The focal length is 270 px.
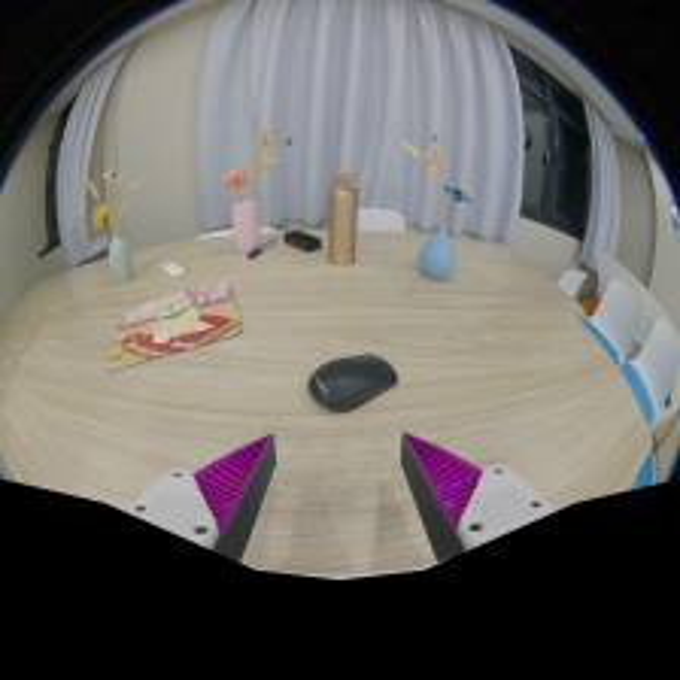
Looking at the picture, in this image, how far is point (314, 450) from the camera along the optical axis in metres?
0.247

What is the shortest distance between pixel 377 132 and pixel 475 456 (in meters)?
1.290

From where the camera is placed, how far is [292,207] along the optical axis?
3.755ft

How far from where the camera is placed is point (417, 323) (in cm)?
43.3

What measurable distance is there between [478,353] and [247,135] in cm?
122.7

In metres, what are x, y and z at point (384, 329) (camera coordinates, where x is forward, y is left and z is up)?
(0.414, -0.068, 0.015)

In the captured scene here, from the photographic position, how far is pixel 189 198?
3.400ft

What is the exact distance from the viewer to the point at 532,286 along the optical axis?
2.055 feet

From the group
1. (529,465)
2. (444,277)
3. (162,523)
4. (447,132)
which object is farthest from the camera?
(447,132)

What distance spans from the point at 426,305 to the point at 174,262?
0.672 meters

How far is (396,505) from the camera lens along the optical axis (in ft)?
0.665

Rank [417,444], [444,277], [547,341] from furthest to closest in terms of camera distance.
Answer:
[444,277], [547,341], [417,444]

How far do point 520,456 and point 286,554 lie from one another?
0.875 ft

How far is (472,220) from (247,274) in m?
1.265

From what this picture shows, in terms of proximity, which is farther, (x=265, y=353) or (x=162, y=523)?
(x=265, y=353)

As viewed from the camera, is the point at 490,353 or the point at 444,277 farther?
the point at 444,277

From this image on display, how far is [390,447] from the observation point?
0.829 ft

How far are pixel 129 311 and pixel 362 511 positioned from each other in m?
0.564

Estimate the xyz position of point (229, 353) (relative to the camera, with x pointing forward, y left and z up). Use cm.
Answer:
(35.3, 15.7, -2.1)

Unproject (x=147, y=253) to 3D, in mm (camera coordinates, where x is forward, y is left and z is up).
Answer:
(724, 692, 306)

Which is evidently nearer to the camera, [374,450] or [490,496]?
[490,496]

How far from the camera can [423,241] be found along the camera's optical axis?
31.96 inches

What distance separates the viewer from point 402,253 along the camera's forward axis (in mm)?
697
